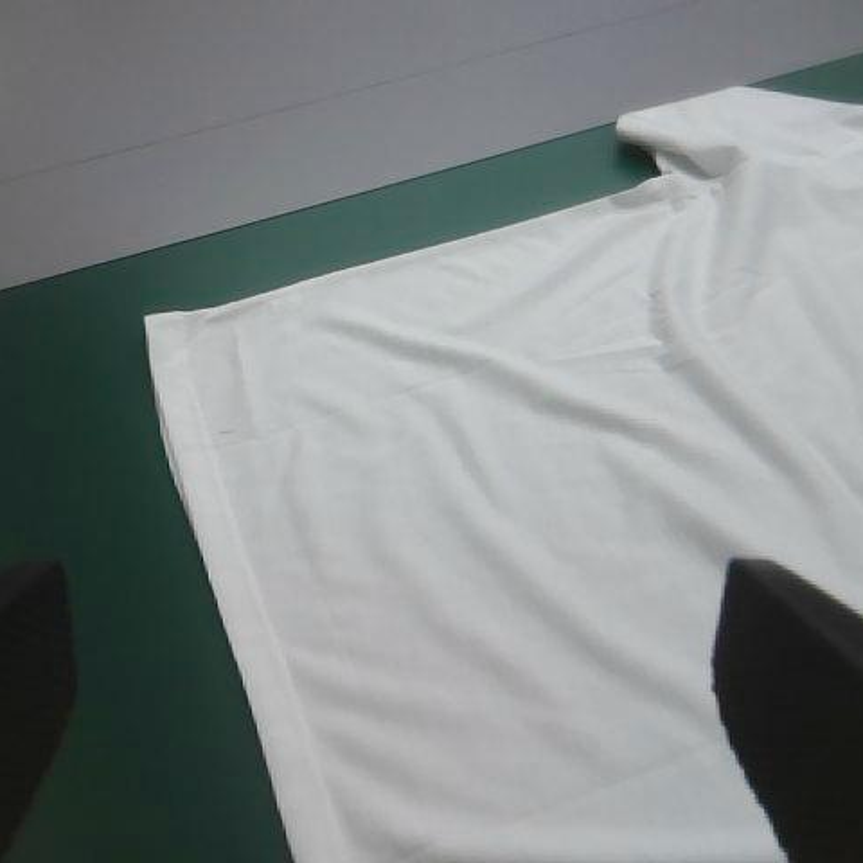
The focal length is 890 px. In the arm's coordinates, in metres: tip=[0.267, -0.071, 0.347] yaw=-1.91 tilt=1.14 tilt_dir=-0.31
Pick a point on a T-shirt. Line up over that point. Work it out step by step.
T-shirt: pixel (477, 466)
Going straight down, the gripper lands: below the image
Error right in the image ≈ 0.026 m
Error up in the image ≈ 0.248 m
Image right, in the arm's axes = (cos(yaw), sin(yaw)) = (cos(-1.91), sin(-1.91)) = (-0.333, -0.943)
Image up, in the arm's axes = (-sin(yaw), cos(yaw)) = (0.943, -0.333)
Move = error right × image right + error up × image up = 0.026 × (-0.333, -0.943) + 0.248 × (0.943, -0.333) = (0.225, -0.107) m
Goal = tip + move = (0.267, -0.071) + (0.225, -0.107) = (0.492, -0.178) m
Distance to move = √(0.225² + (-0.107)²) = 0.249 m
Lined up before moving (within 0.02 m)? 0.249 ≥ 0.02, so no
